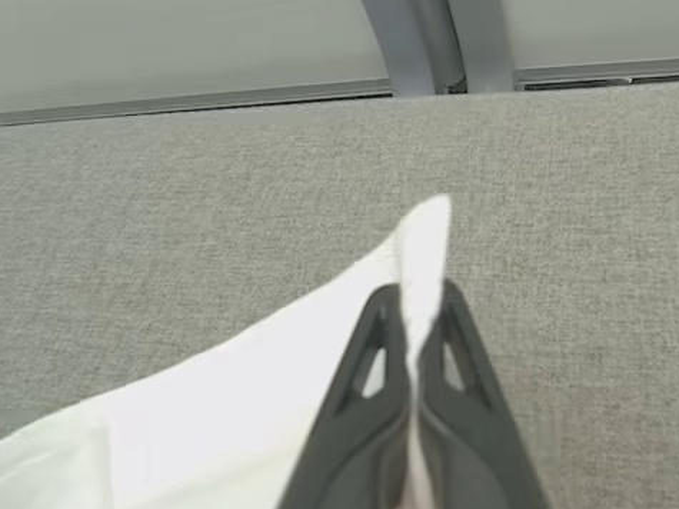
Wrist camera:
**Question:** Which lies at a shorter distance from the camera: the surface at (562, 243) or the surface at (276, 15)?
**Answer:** the surface at (562, 243)

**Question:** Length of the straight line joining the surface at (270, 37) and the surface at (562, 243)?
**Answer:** 46.3 cm

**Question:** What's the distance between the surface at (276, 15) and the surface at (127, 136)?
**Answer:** 32.3 cm

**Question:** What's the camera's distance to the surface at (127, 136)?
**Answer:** 28.8 cm

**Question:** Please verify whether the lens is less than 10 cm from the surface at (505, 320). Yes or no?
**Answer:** no

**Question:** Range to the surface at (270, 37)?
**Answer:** 59.8 cm

